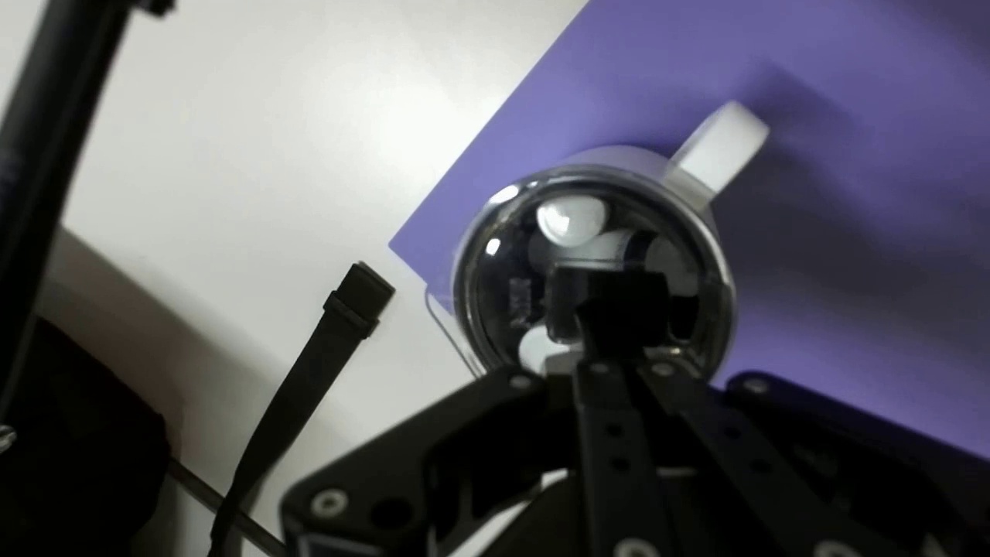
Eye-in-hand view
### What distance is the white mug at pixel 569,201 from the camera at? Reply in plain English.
171 millimetres.

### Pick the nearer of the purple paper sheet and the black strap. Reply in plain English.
It's the purple paper sheet.

